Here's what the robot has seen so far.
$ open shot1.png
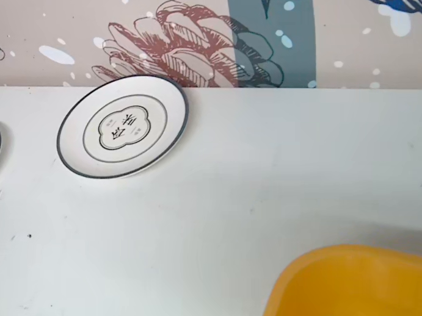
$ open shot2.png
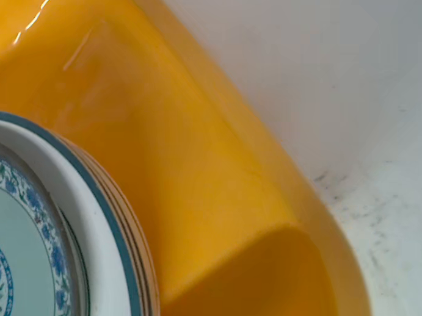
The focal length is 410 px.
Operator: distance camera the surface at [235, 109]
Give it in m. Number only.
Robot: 0.142
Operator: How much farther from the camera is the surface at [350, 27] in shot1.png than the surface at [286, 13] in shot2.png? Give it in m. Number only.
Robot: 0.293
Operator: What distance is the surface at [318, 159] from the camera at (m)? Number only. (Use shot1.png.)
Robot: 0.477
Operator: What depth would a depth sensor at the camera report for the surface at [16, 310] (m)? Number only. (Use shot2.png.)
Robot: 0.187
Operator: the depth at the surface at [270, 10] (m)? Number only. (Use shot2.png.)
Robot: 0.213
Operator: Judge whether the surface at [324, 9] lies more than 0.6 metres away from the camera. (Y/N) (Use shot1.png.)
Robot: N
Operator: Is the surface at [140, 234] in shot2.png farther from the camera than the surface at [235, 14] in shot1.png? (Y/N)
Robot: N
